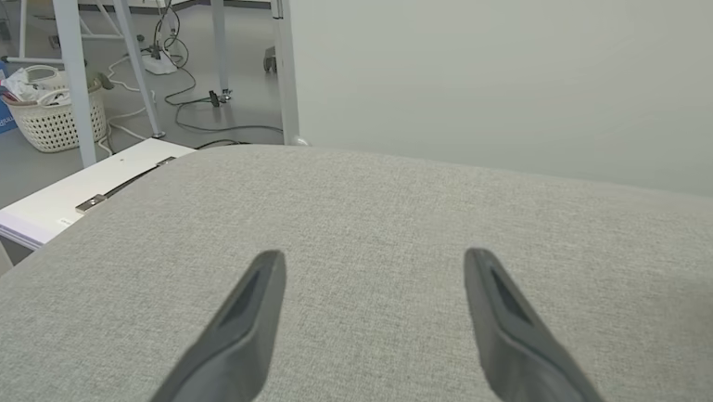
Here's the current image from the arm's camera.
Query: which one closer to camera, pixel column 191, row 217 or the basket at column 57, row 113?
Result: pixel column 191, row 217
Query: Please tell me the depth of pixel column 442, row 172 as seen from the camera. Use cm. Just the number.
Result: 40.1
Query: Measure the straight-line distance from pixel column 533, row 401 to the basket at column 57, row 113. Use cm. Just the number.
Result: 140.8
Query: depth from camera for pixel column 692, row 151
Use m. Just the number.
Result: 0.551
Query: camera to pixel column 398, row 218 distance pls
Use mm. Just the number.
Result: 325
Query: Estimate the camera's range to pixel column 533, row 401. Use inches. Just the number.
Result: 2.7
